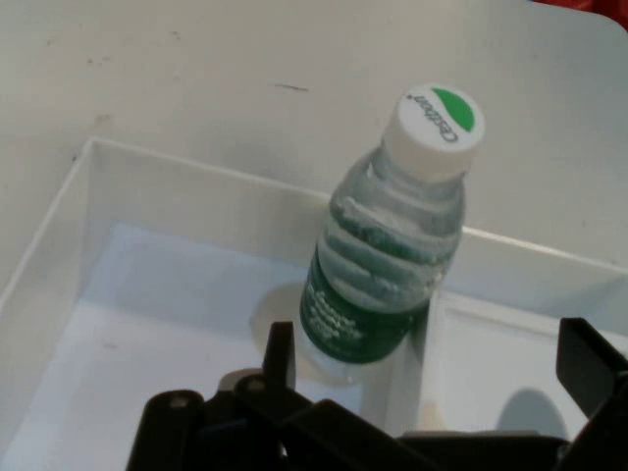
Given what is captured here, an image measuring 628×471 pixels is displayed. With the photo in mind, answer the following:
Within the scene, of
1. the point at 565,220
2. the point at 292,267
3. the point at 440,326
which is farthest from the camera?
the point at 565,220

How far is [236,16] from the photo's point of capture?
505 millimetres

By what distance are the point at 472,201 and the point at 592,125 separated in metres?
0.145

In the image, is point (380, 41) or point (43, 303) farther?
point (380, 41)

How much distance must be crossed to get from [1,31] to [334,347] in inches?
14.40

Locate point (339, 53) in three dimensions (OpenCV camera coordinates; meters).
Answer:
(0.020, -0.151, 0.494)

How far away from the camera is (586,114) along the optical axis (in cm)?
48.9

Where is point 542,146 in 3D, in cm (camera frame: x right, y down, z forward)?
(17.5, -6.8, 46.0)

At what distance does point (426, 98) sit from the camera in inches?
8.61

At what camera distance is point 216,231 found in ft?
1.164

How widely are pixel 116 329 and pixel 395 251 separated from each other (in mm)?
172

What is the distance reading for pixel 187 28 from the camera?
1.599 feet

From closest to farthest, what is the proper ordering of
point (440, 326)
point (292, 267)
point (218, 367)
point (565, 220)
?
point (440, 326) < point (218, 367) < point (292, 267) < point (565, 220)

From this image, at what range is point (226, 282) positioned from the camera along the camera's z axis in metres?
0.353

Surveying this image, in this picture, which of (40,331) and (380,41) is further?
(380,41)

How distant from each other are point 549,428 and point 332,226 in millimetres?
128

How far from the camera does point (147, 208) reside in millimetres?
352

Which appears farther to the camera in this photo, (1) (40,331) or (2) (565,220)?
(2) (565,220)

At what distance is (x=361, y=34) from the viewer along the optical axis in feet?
1.684

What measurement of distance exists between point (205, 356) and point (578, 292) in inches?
8.07

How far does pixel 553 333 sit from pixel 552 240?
0.141 metres

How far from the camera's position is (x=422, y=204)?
0.232 m

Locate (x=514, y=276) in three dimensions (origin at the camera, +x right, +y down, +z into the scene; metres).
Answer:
(0.108, 0.023, 0.324)
